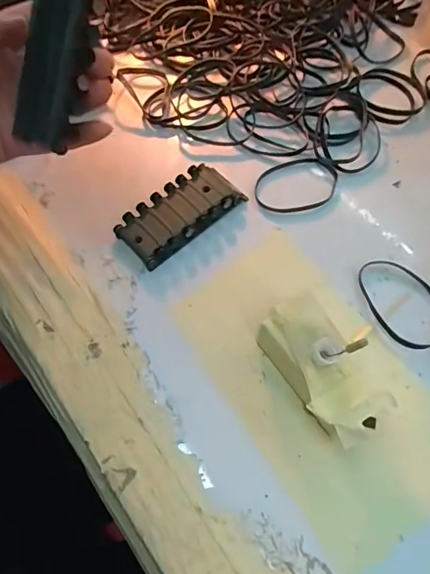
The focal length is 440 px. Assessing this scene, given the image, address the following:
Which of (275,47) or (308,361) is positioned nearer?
(308,361)

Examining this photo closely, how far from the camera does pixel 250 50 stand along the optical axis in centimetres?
40.3

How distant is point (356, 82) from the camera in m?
0.40

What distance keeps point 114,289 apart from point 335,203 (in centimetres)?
18.1

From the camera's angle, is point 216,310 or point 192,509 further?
point 216,310

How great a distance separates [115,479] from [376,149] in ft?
1.04

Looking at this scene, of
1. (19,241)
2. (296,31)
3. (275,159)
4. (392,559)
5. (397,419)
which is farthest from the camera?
(296,31)

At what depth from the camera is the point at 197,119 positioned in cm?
38.0

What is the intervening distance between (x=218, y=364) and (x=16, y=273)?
0.512 feet

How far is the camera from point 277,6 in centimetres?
41.5

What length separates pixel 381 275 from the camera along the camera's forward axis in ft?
1.03

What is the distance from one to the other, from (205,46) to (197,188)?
6.13 inches

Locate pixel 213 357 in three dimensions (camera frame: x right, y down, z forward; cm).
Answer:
(-0.1, 4.7, 28.7)

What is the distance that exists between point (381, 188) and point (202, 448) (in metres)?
0.24

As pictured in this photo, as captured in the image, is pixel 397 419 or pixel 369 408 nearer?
pixel 369 408

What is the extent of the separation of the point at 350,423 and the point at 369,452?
0.04 metres

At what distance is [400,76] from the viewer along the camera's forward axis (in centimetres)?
40.8

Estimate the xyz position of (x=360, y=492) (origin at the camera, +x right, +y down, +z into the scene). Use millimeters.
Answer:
(84, 119, 251)

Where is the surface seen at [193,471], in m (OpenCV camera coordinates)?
(-0.013, 0.109, 0.252)

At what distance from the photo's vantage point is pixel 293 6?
0.41m

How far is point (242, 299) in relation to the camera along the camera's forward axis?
0.30m

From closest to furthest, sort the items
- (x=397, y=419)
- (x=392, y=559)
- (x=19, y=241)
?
1. (x=392, y=559)
2. (x=397, y=419)
3. (x=19, y=241)

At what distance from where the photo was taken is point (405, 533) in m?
0.24
